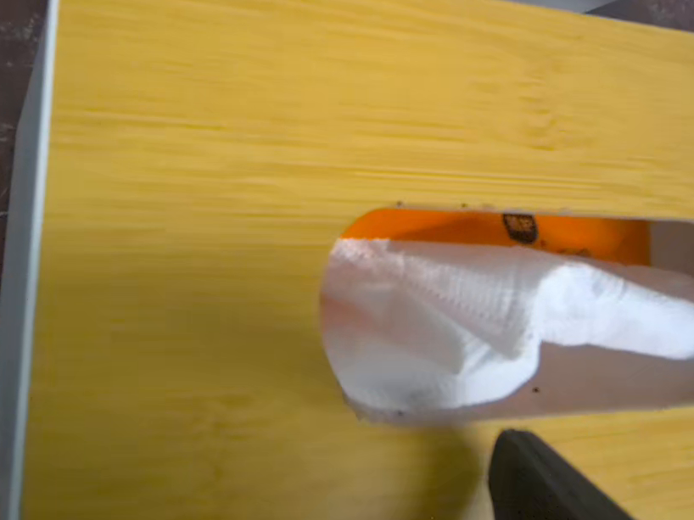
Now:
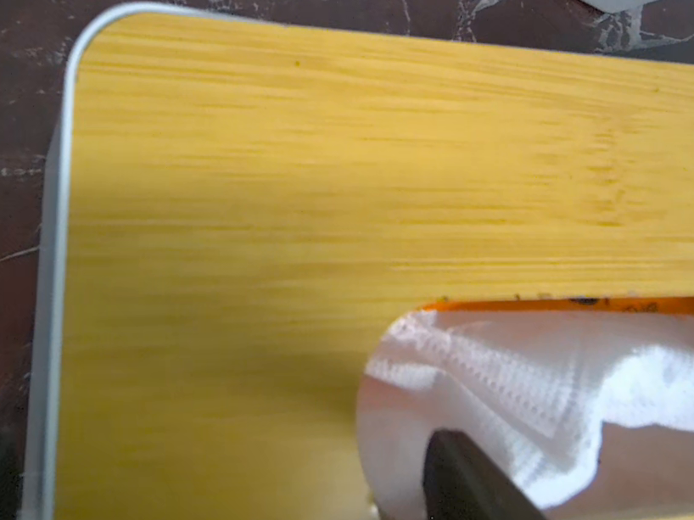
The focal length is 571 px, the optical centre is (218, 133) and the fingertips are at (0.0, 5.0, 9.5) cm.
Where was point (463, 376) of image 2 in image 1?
[416, 291]
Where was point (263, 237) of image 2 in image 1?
[234, 138]
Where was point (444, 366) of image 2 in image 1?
[398, 284]
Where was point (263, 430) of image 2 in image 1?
[236, 311]
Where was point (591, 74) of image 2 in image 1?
[522, 19]
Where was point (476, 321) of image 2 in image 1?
[425, 246]
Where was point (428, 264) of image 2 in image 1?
[384, 171]
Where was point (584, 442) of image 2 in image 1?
[528, 335]
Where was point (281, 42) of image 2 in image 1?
out of view
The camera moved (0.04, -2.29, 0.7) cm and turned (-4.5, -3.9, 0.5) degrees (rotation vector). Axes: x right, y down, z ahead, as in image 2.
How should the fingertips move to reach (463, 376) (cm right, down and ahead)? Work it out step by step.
Match in image 1: (416, 291)
Lens distortion: small
Without the rotation = (416, 291) rotated by (4.5, 3.9, -0.5) degrees = (458, 245)
Parallax in y = 245 - 376 = -131 px
Pixels from centre = 245 - 133 = 112 px
Depth = (focal length * move down - pixels from centre * move ahead) / parallax = (571 * (-2.29) - 112 * 0.7) / (-131) = (-1307.59 - 78.4) / (-131) = -1385.99 / (-131) = 10.6 cm
Right of the camera ≈ 4.6 cm
Down from the camera ≈ 4.2 cm
Offset = (right, down, depth) - fingertips = (4.6, 4.2, 10.6) - (0.0, 5.0, 9.5) = (4.6, -0.8, 1.1) cm
Between the fingers? maybe
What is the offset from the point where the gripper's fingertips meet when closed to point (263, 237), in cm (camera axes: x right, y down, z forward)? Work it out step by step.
Match in image 1: (234, 138)
Lens distortion: small
Without the rotation = (234, 138) rotated by (4.5, 3.9, -0.5) degrees = (273, 93)
Parallax in y = 93 - 237 = -144 px
Pixels from centre = 93 - 133 = -40 px
Depth = (focal length * move down - pixels from centre * move ahead) / parallax = (571 * (-2.29) - (-40) * 0.7) / (-144) = (-1307.59 - (-28)) / (-144) = -1279.59 / (-144) = 8.9 cm
Right of the camera = (x - centre x) * depth / focal length = (263 - 218) * 8.9 / 571 = 0.7 cm
Down from the camera = (y - centre y) * depth / focal length = (237 - 133) * 8.9 / 571 = 1.6 cm
Offset = (right, down, depth) - fingertips = (0.7, 1.6, 8.9) - (0.0, 5.0, 9.5) = (0.7, -3.4, -0.6) cm
Between the fingers? no
